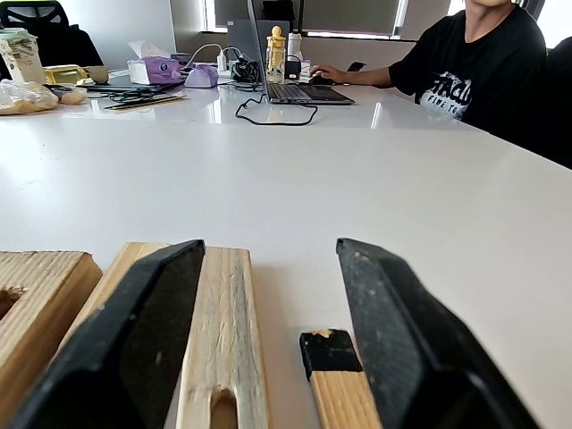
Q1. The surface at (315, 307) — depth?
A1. 159 millimeters

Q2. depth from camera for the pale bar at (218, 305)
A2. 126 millimeters

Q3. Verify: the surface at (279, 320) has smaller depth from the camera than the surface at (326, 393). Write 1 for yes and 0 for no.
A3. 0

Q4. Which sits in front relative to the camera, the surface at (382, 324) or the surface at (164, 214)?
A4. the surface at (382, 324)

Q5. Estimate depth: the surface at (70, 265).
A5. 139 millimeters

